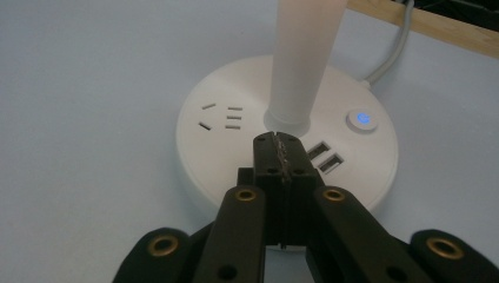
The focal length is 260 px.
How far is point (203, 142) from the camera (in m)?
0.126
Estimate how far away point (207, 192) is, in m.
0.112
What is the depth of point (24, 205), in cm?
13.4
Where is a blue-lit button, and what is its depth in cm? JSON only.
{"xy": [360, 117], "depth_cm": 13.5}
